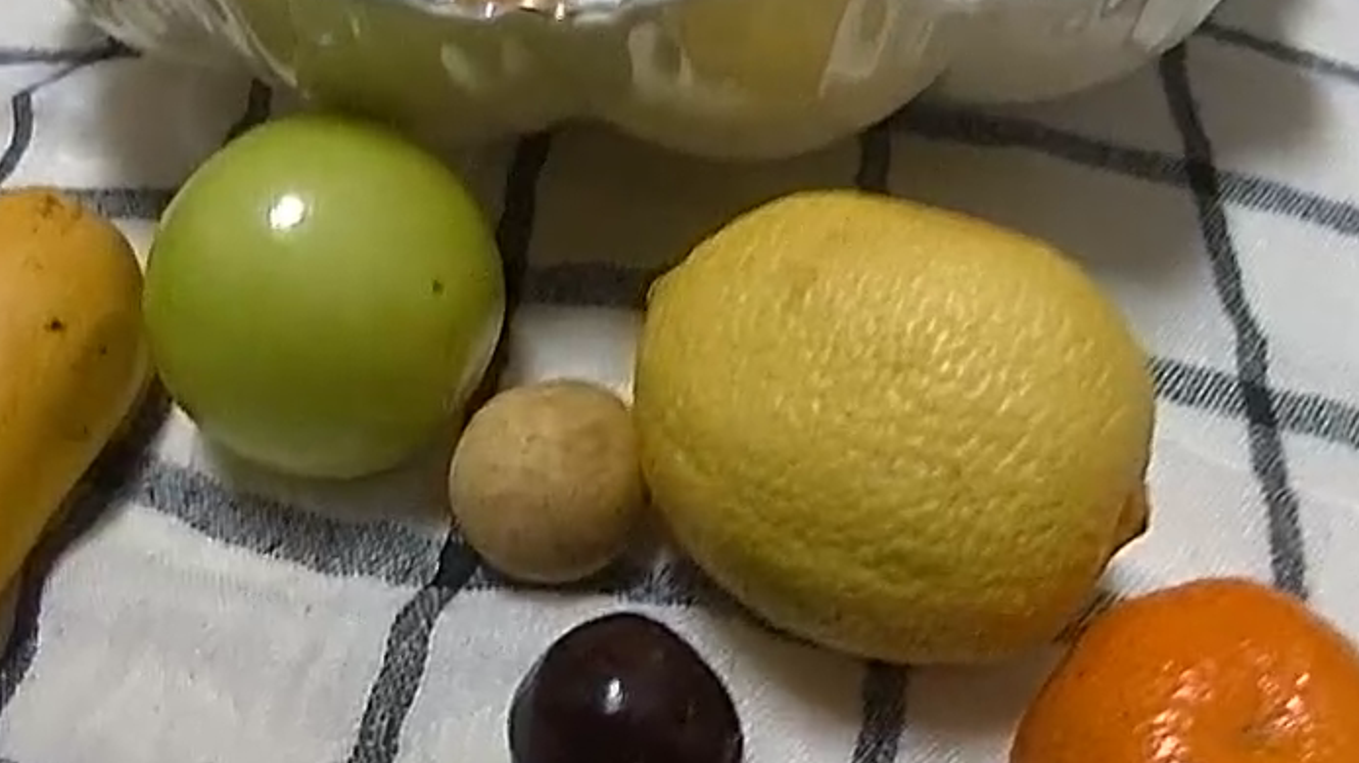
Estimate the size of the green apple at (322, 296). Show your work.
Real size ≈ 4.7 cm
Edge pixels: (235, 459), (407, 140)
Size in the image = √((407 - 235)² + (459 - 140)²) = 362 px
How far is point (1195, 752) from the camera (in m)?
0.114
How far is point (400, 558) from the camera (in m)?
0.162
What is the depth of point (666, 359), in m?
0.135
